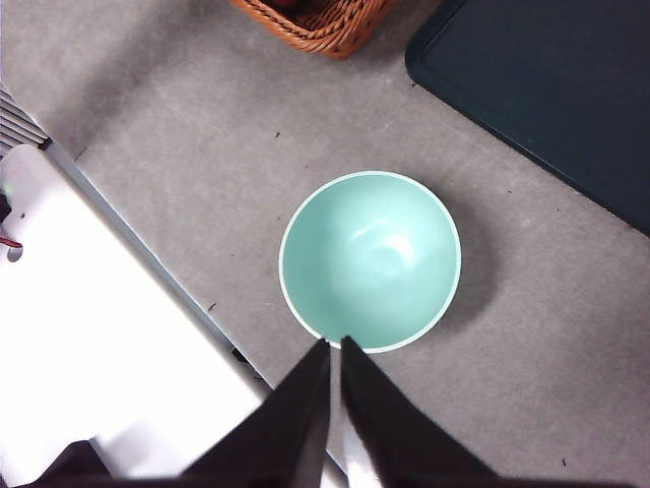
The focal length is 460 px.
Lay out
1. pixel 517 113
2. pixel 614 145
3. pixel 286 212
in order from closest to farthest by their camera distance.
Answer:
1. pixel 614 145
2. pixel 517 113
3. pixel 286 212

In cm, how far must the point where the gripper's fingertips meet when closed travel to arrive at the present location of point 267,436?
4.9

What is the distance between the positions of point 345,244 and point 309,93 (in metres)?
0.15

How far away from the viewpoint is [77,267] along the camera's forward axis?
0.42 metres

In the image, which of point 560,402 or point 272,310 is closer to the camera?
point 560,402

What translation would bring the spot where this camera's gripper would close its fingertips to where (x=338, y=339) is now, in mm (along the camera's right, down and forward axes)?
(3, 32, 169)

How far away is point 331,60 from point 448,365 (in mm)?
273

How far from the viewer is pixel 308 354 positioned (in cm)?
11.0

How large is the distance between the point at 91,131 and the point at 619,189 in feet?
1.53

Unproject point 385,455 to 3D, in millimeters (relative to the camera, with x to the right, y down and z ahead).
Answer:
(8, 33, 70)

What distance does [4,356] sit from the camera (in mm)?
421

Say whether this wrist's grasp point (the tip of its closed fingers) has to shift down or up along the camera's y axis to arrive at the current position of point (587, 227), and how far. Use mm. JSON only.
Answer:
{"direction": "up", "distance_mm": 40}

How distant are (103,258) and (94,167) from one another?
0.10 meters

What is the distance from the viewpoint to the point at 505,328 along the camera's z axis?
314mm

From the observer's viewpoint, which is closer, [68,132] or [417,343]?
[417,343]

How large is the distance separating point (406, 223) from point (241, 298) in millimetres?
147

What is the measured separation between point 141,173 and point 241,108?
113mm

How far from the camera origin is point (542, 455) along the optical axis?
0.948ft

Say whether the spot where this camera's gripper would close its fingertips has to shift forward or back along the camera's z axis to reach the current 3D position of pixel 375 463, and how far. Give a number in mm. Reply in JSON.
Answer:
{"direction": "back", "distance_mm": 49}

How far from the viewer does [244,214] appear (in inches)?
15.43

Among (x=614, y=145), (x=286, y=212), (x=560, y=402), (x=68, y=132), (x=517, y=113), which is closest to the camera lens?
(x=560, y=402)

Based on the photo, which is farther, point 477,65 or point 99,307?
point 99,307

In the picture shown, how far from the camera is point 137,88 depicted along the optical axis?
460mm

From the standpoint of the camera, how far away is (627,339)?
29.2 centimetres

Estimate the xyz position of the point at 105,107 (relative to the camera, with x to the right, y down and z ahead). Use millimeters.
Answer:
(-230, -137, 465)

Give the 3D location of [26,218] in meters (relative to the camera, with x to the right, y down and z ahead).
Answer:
(-0.302, -0.024, 0.454)

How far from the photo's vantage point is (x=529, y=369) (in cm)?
30.3
